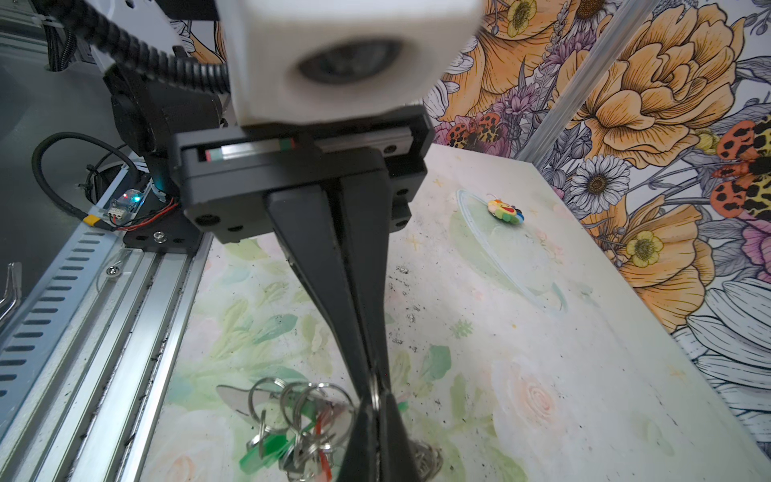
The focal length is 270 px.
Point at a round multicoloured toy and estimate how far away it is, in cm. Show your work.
Position in the image: (504, 211)
Edges: (488, 203), (523, 221)
Apparent span = √((523 − 488)² + (221 − 203)²) = 39 px
Real span ≈ 7.2 cm
Distance from the camera = focal length × real span ÷ apparent span = 270 × 7.2 ÷ 39 = 49.8 cm
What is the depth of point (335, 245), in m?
0.097
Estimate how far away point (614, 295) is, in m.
0.479
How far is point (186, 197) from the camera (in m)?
0.089
